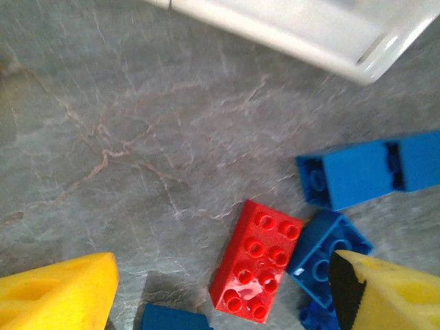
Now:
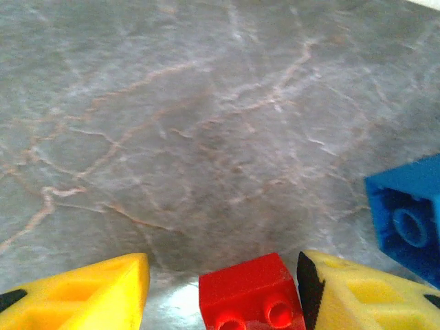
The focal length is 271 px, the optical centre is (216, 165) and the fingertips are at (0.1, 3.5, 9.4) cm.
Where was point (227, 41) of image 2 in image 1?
[219, 73]
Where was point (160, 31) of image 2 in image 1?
[182, 64]
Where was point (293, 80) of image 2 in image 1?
[255, 97]
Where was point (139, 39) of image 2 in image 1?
[169, 67]
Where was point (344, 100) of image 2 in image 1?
[284, 110]
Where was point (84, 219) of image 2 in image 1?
[127, 171]
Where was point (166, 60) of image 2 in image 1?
[184, 80]
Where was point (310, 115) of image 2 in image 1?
[264, 117]
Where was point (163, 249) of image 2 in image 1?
[175, 193]
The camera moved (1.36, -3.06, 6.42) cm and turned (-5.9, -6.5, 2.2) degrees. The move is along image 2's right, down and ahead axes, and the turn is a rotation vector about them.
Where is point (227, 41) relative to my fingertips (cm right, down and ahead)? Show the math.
In image 1: (219, 73)
Lens distortion: small
Corrected for the turn = (219, 73) rotated by (5.9, 6.5, -2.2) degrees = (246, 39)
Disparity in x = 246 - 227 = 19 px
Pixels from centre = 246 - 216 = 30 px
Depth = (focal length * move right - pixels from centre * move ahead) / disparity = (271 * 1.36 - 30 * 6.42) / 19 = (368.56 - 192.6) / 19 = 175.96 / 19 = 9.3 cm
Right of the camera = (x - centre x) * depth / focal length = (227 - 216) * 9.3 / 271 = 0.4 cm
Down from the camera = (y - centre y) * depth / focal length = (41 - 165) * 9.3 / 271 = -4.3 cm
Offset = (right, down, depth) - fingertips = (0.4, -4.3, 9.3) - (0.1, 3.5, 9.4) = (0.3, -7.8, -0.1) cm
Between the fingers? no
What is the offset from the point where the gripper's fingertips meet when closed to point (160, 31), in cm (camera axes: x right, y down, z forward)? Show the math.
In image 1: (182, 64)
Lens distortion: small
Corrected for the turn = (182, 64) rotated by (5.9, 6.5, -2.2) degrees = (208, 33)
Disparity in x = 208 - 160 = 48 px
Pixels from centre = 208 - 216 = -8 px
Depth = (focal length * move right - pixels from centre * move ahead) / disparity = (271 * 1.36 - (-8) * 6.42) / 48 = (368.56 - (-51.36)) / 48 = 419.92 / 48 = 8.7 cm
Right of the camera = (x - centre x) * depth / focal length = (160 - 216) * 8.7 / 271 = -1.8 cm
Down from the camera = (y - centre y) * depth / focal length = (31 - 165) * 8.7 / 271 = -4.3 cm
Offset = (right, down, depth) - fingertips = (-1.8, -4.3, 8.7) - (0.1, 3.5, 9.4) = (-1.9, -7.8, -0.7) cm
Between the fingers? no
